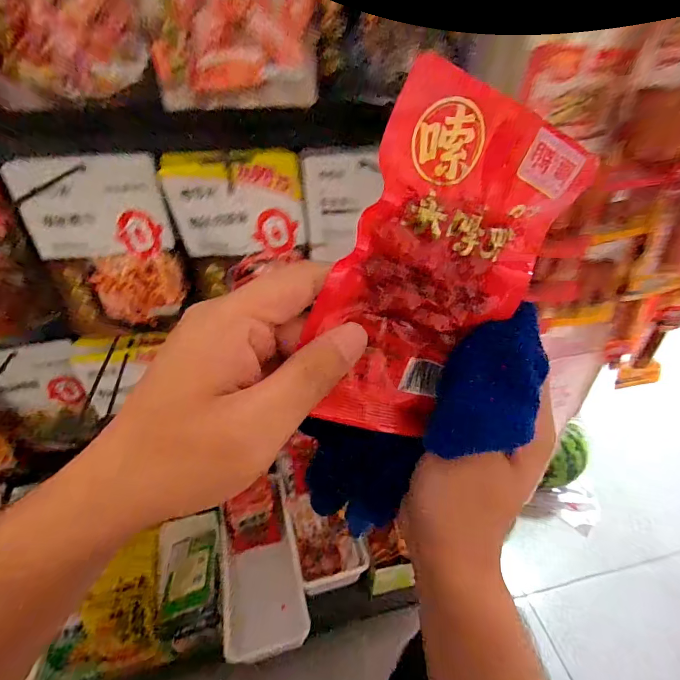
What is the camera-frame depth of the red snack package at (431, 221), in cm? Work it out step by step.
Edge pixels: (508, 96), (325, 421)
Real size parallel to the image plane ≈ 15.4 cm
Apparent size = √((508 − 325)² + (421 − 96)²) = 373 px
Focal length ≈ 390 px
Depth = focal length × real size / apparent size = 390 × 15.4 / 373 = 16.1 cm
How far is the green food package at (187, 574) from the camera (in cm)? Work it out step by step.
Edge pixels: (189, 516), (186, 635)
Real size parallel to the image plane ≈ 19.8 cm
Apparent size = √((189 − 186)² + (635 − 516)²) = 119 px
Depth = focal length × real size / apparent size = 390 × 19.8 / 119 = 64.9 cm
